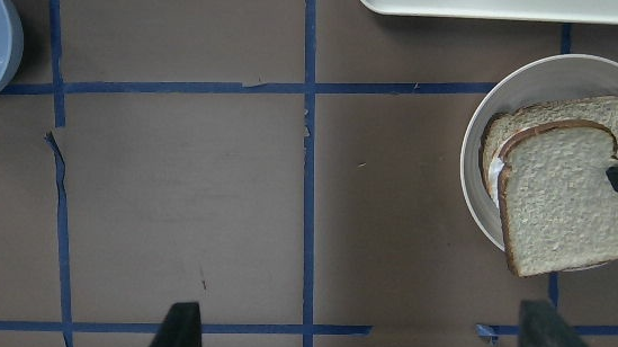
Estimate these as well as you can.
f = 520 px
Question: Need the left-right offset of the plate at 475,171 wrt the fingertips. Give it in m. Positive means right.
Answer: +0.141

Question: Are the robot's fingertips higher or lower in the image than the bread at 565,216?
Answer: Lower

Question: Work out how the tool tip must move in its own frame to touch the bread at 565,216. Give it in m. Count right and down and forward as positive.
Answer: (+0.209, +0.053, +0.296)

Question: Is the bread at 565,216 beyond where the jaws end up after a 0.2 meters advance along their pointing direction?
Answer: Yes

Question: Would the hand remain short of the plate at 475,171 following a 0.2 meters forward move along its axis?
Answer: Yes

